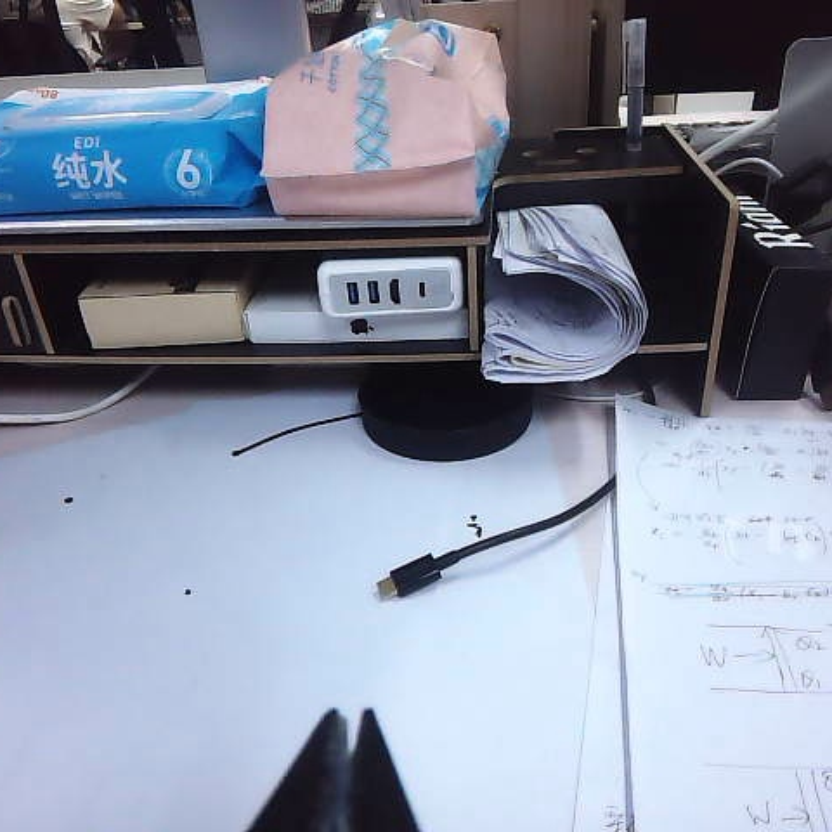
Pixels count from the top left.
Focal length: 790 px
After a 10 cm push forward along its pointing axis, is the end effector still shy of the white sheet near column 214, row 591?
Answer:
Yes
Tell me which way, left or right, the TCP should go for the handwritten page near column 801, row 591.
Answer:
Right
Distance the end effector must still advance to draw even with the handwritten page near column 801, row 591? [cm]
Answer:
Roughly 17 cm
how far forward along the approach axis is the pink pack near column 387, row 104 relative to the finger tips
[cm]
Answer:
Roughly 34 cm
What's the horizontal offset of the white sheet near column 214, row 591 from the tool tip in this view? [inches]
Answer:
Left: 3 in
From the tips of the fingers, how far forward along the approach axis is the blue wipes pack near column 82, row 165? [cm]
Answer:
Roughly 35 cm
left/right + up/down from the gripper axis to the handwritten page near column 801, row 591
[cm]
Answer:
Right: 15 cm, then down: 15 cm
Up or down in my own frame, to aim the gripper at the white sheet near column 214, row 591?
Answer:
Down
